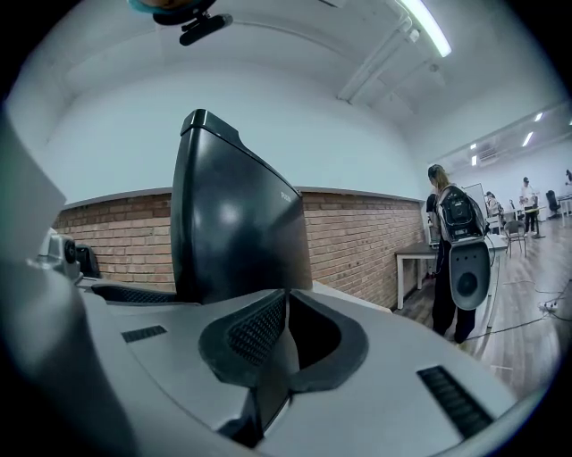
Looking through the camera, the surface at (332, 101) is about 1.259 metres away.
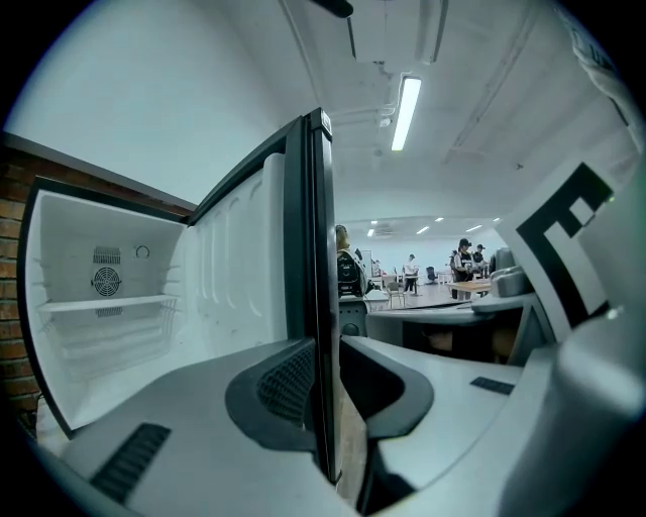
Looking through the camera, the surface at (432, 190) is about 2.585 metres away.
